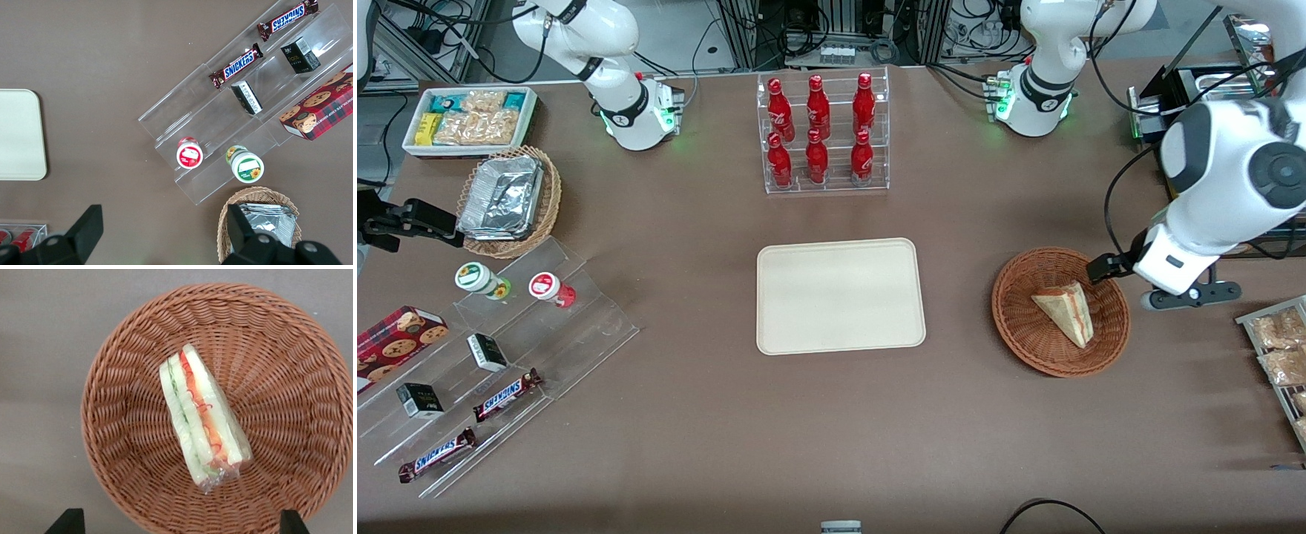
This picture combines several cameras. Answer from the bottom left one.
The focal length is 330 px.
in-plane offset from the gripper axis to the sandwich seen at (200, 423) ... right 0.5 centimeters, then up 1.5 centimeters
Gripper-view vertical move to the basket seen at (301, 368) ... up
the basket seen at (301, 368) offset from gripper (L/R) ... right 11.7 centimeters
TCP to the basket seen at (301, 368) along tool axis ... 22.6 centimeters
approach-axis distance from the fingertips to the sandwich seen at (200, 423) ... 14.4 centimeters
